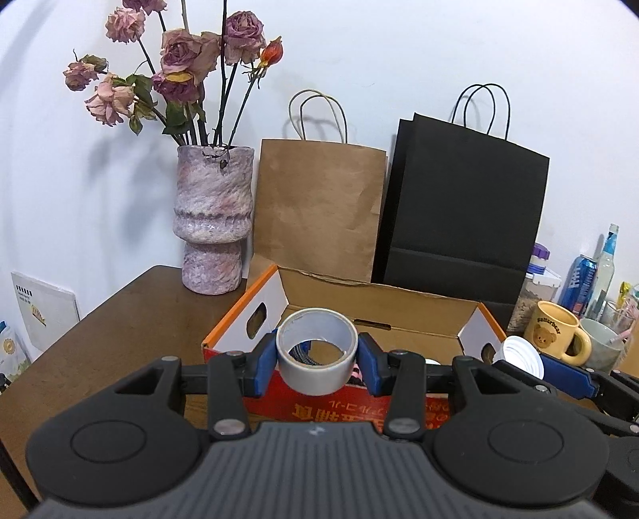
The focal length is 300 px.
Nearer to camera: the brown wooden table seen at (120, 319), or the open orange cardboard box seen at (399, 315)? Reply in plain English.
Going with the brown wooden table.
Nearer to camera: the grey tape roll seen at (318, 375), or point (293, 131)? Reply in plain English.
Going with the grey tape roll seen at (318, 375).
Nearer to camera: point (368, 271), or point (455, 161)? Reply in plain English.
Going with point (455, 161).
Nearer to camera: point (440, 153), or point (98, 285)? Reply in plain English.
Going with point (440, 153).
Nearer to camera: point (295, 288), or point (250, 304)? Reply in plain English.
Going with point (250, 304).
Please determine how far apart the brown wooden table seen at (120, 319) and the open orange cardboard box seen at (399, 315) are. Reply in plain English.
It's about 16.8 inches.
